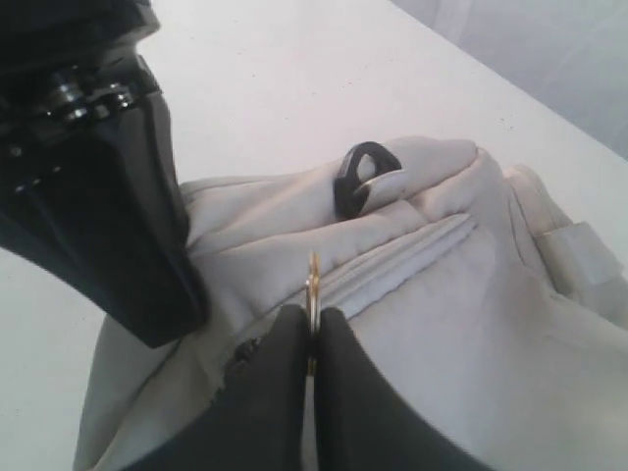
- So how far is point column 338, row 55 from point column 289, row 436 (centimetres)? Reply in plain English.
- Taking depth into account, point column 338, row 55 and point column 289, row 436 are 66.1 cm apart.
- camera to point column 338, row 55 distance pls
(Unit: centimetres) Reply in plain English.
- The distance between the camera and point column 338, row 55 comes out to 67.6 cm.
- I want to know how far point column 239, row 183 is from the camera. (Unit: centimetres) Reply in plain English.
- Point column 239, row 183 sits 20.9 cm from the camera.
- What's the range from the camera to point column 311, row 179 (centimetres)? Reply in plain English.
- The camera is separated from point column 311, row 179 by 20.9 cm.
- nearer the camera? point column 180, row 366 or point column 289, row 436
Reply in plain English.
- Of point column 180, row 366 and point column 289, row 436, the lower depth value goes to point column 289, row 436.
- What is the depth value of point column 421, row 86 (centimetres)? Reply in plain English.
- Seen from the camera, point column 421, row 86 lies at a depth of 63.6 cm.
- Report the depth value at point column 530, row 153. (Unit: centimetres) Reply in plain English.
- From where the picture was taken, point column 530, row 153 is about 55.5 cm away.
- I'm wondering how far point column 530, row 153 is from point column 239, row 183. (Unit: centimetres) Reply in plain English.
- The estimated distance from point column 530, row 153 to point column 239, row 183 is 44.8 cm.
